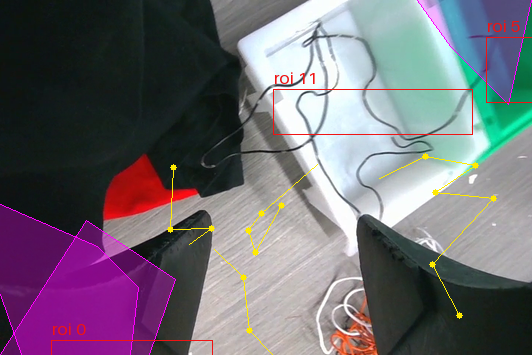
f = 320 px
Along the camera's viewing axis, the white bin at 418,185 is 10.3 inches out.
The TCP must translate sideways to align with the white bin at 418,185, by 4.3 inches right.
